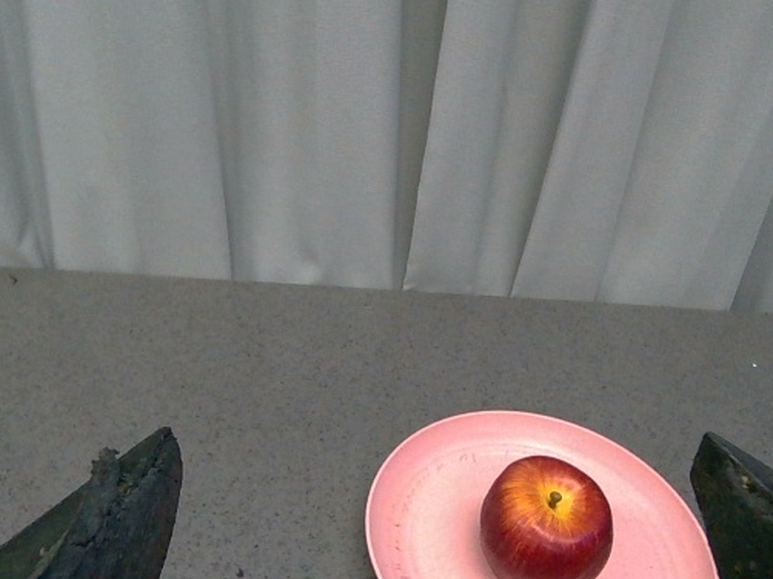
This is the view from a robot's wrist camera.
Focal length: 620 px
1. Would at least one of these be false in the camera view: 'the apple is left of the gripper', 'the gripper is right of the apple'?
Yes
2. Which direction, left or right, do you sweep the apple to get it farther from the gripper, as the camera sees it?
Right
